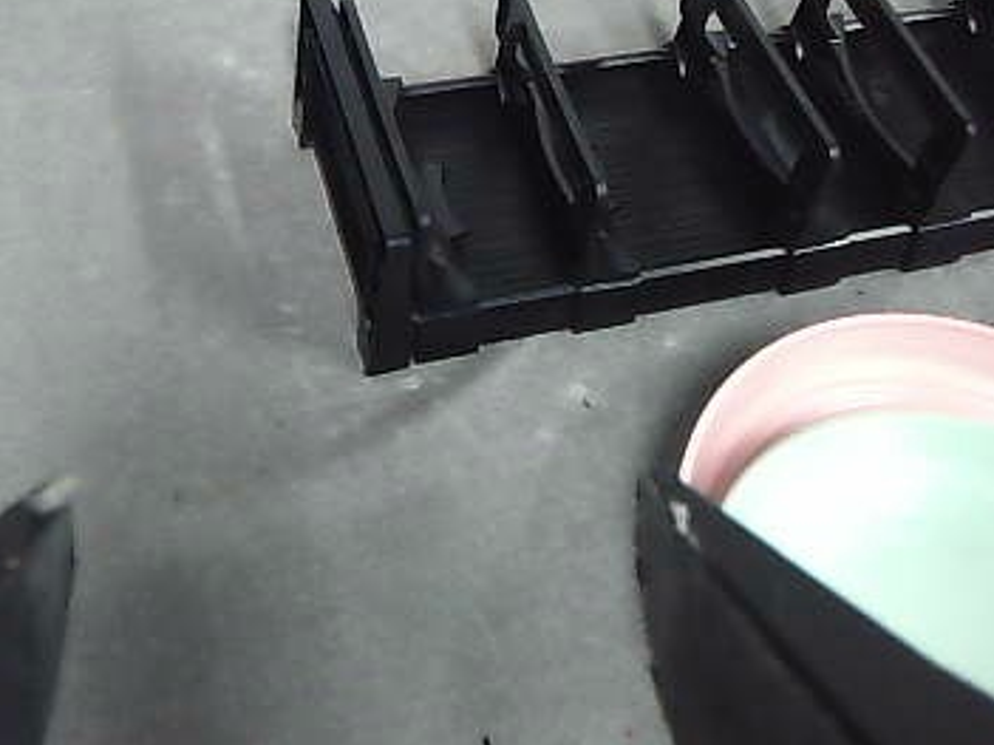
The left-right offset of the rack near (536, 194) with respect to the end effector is 6.8 cm to the right.
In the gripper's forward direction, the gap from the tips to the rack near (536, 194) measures 36.2 cm.
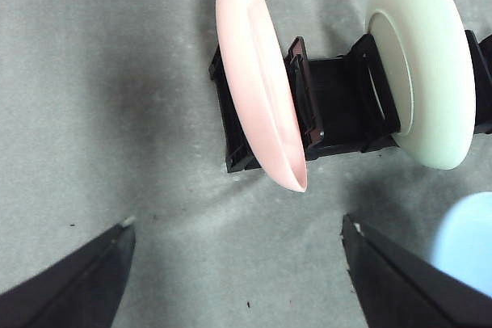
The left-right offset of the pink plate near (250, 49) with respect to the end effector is 0.6 cm to the right.
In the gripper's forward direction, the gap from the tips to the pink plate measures 13.2 cm.
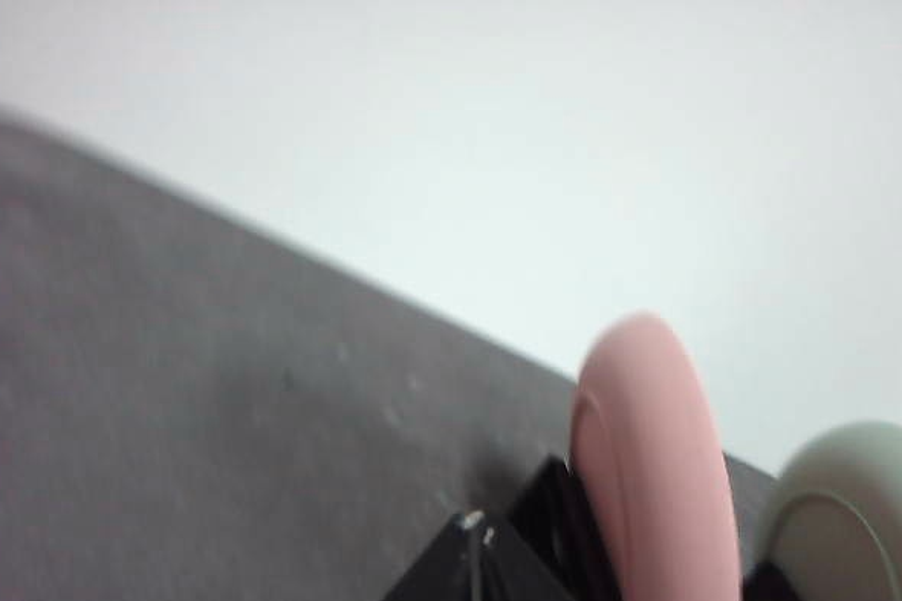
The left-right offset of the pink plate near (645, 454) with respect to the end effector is 6.5 cm to the right.
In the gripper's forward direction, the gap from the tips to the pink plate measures 13.6 cm.
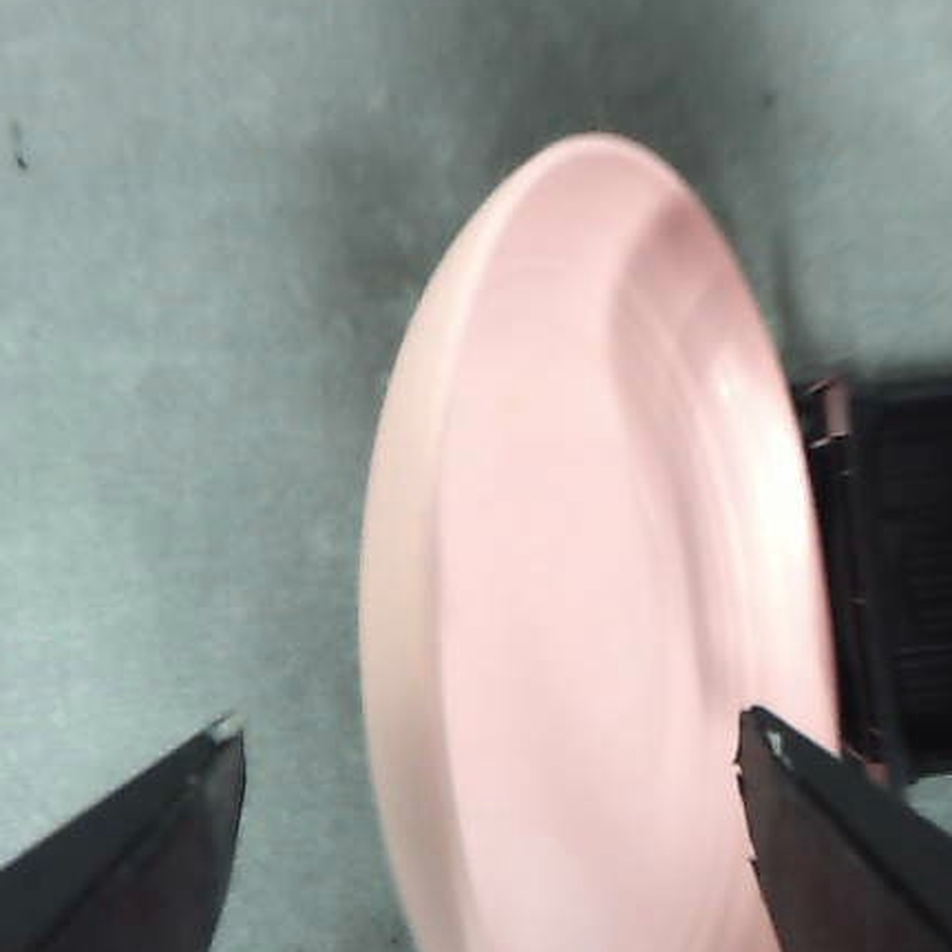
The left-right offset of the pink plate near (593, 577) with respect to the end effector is 2.2 cm to the right.
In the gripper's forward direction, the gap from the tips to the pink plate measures 11.0 cm.
